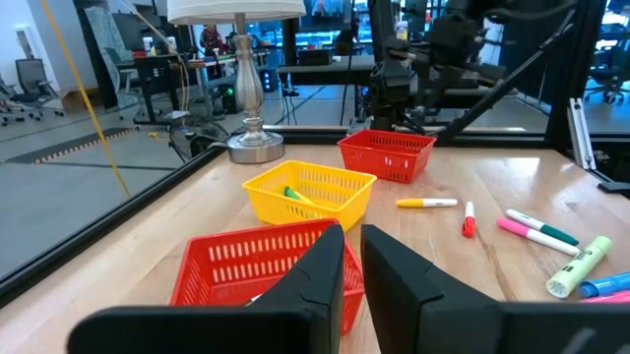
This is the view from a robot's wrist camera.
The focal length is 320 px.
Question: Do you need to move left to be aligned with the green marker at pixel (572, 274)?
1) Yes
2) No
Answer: 2) No

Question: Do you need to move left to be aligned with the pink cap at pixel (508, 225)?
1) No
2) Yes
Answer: 1) No

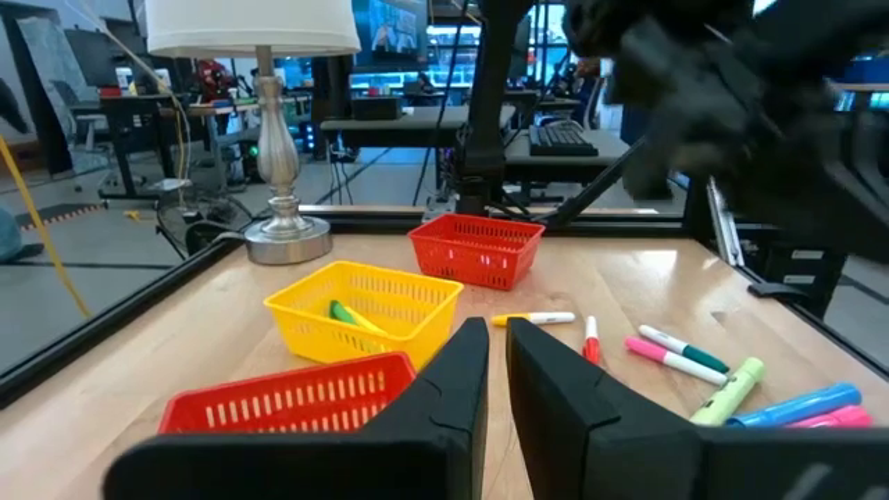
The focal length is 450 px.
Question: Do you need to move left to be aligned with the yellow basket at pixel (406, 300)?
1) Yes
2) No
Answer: 1) Yes

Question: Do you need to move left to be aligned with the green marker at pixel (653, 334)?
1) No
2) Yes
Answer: 1) No

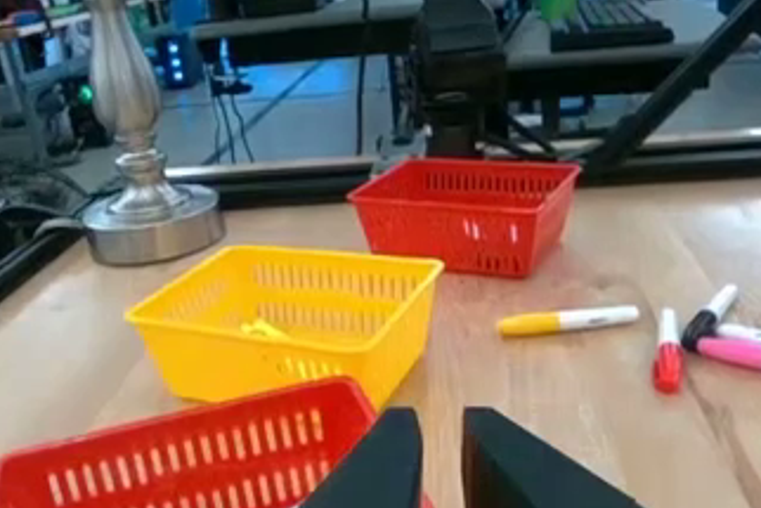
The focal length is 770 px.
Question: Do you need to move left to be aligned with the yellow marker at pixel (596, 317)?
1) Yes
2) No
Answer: 2) No

